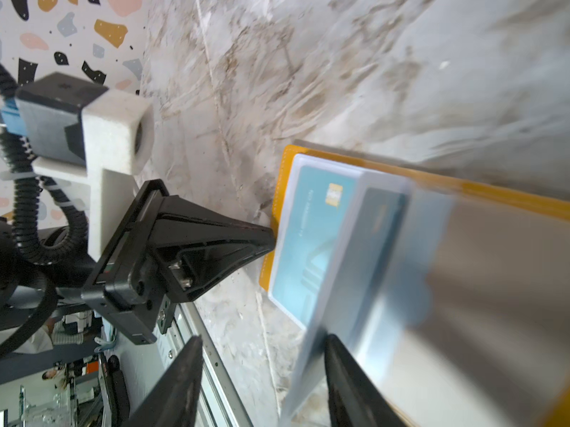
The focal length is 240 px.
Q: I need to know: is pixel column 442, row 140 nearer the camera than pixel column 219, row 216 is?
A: yep
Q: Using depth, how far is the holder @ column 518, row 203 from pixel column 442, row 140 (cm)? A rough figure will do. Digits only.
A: 3
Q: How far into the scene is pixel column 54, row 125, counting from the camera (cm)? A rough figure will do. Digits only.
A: 9
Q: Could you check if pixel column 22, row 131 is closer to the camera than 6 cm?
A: nope
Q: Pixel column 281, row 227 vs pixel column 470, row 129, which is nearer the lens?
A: pixel column 470, row 129
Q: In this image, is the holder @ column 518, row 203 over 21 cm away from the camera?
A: nope
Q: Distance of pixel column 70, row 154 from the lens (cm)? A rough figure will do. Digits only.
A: 10
